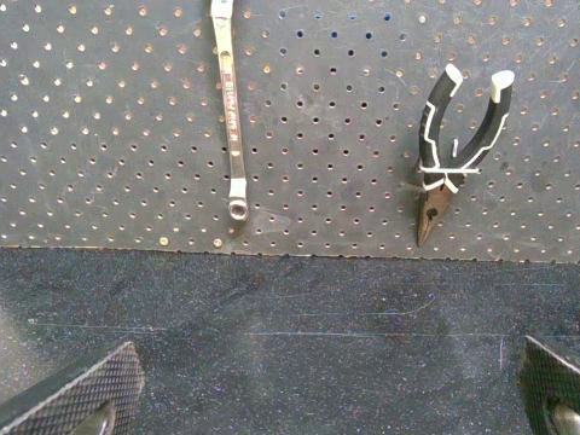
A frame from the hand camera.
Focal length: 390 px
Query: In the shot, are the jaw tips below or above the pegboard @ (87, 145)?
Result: The jaw tips appear below the pegboard @ (87, 145) in the shot.
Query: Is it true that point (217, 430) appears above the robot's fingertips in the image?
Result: No.
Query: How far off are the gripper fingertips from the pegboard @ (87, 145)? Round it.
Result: Looks like 13 in.
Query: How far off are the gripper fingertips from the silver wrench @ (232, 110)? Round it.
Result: Looks like 10 in.
